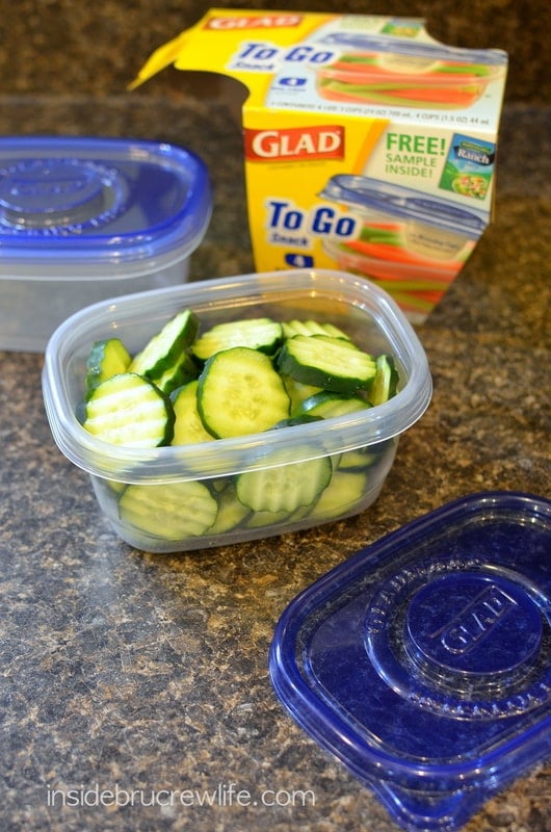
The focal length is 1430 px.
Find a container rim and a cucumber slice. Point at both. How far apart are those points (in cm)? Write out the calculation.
Container rim: pixel (248, 444), depth ~ 58.3 cm
Cucumber slice: pixel (169, 509), depth ~ 59.8 cm
Difference in the image plane ~ 4.3 cm
Depth difference = 59.8 - 58.3 = 1.5 cm
Distance = sqrt(difference in the image plane**2 + depth difference**2) = sqrt(4.3**2 + 1.5**2) = 4.6 cm
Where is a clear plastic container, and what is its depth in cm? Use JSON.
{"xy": [242, 453], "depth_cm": 58.3}
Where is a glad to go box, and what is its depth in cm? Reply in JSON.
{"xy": [359, 143], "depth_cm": 66.9}
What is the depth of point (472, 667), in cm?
56.9
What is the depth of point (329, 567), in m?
0.62
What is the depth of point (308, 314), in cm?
68.5
